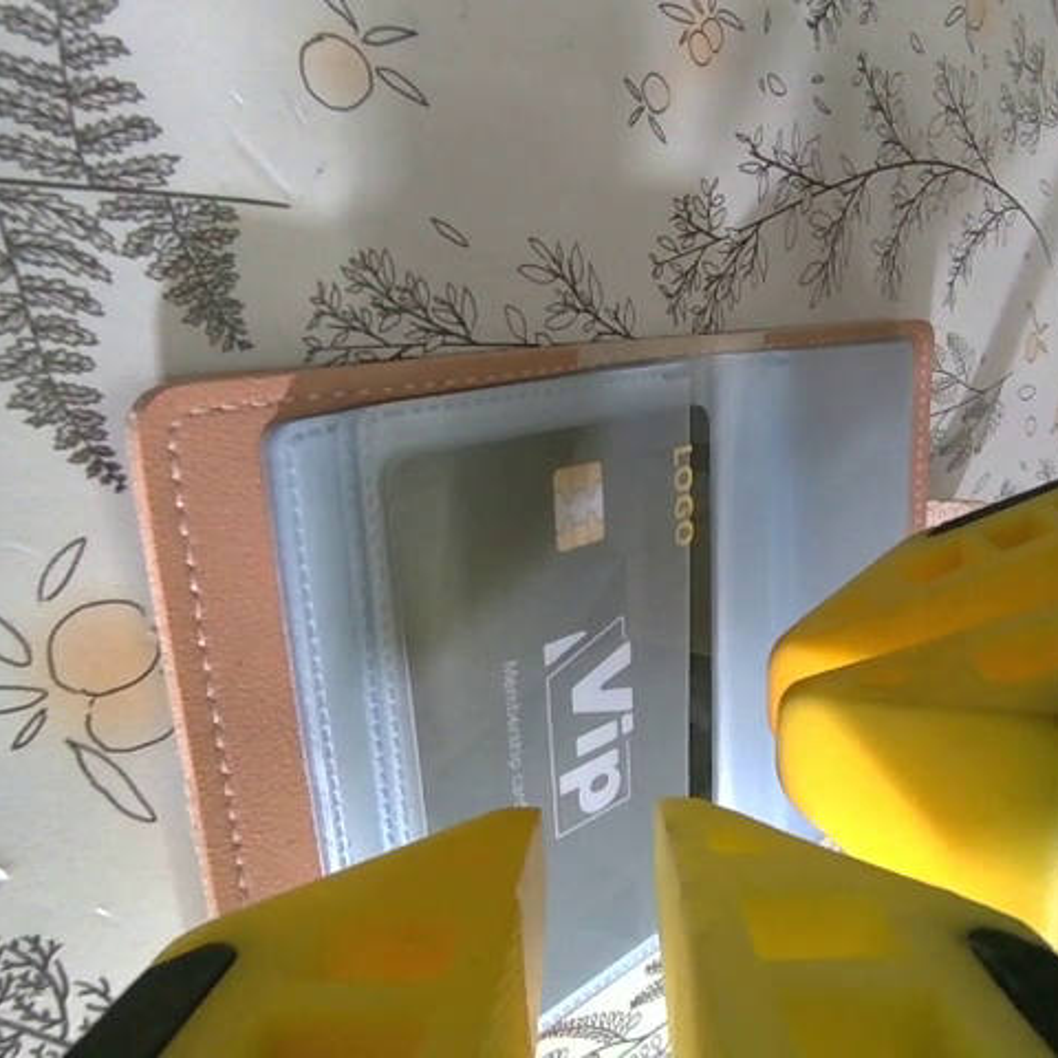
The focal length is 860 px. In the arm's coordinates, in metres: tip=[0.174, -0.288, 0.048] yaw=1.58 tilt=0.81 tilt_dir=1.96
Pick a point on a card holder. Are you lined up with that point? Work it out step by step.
Card holder: at (206, 640)
Where the gripper would land if it went straight down: (444, 761)
Offset right in the picture ≈ -0.029 m
Offset up in the picture ≈ 0.023 m
Picture right, in the arm's axes = (cos(yaw), sin(yaw)) = (cos(1.58), sin(1.58)) = (-0.009, 1.000)
Picture up, in the arm's axes = (-sin(yaw), cos(yaw)) = (-1.000, -0.009)
Move = offset right × picture right + offset up × picture up = -0.029 × (-0.009, 1.000) + 0.023 × (-1.000, -0.009) = (-0.023, -0.029) m
Target = tip + move = (0.174, -0.288) + (-0.023, -0.029) = (0.151, -0.317) m
Length of the move = √((-0.023)² + (-0.029)²) = 0.037 m
Lined up (within 0.02 m)? 0.037 ≥ 0.02, so no
